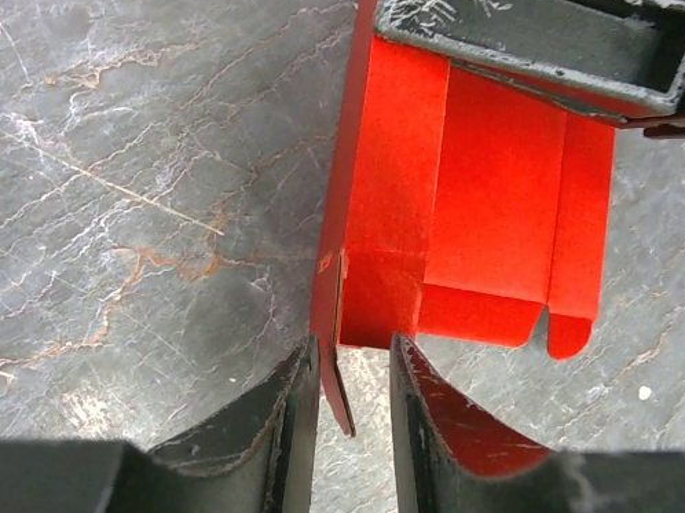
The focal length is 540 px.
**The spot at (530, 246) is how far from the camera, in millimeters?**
238 millimeters.

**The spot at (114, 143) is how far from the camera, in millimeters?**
208 millimeters.

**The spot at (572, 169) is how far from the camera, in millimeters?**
243 millimeters.

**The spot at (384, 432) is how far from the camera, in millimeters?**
222 millimeters.

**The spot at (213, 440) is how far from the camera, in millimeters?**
78 millimeters.

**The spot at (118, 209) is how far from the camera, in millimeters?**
206 millimeters.

